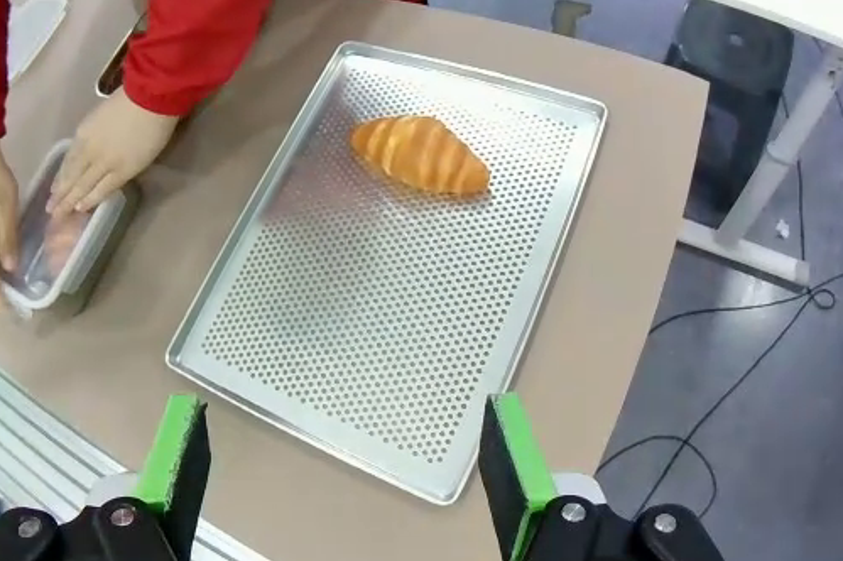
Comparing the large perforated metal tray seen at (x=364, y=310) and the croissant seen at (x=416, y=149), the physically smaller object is the croissant.
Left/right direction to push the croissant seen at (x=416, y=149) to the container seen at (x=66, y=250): left.
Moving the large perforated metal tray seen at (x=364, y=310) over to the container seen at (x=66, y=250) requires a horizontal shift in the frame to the left.
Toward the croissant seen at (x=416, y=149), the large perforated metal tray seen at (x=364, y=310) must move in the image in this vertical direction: up.
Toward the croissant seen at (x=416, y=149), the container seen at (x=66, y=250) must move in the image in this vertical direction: up.
